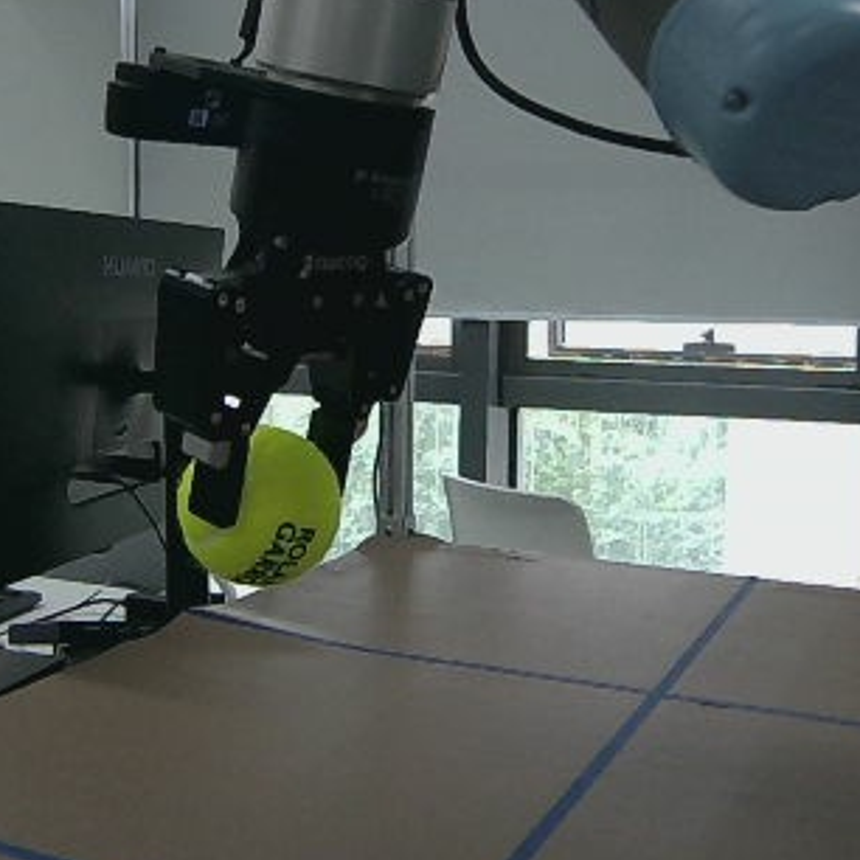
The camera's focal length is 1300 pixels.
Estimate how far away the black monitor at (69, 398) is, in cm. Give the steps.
Physical size ≈ 31.8 cm
Edges: (54, 572), (87, 213)
Size in pixels = sqrt((87 - 54)^2 + (572 - 213)^2) = 361 px
Depth = focal length * physical size / size in pixels = 1300 * 31.8 / 361 = 114.5 cm
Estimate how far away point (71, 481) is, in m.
1.17
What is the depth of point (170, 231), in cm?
133.7
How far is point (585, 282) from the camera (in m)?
2.65
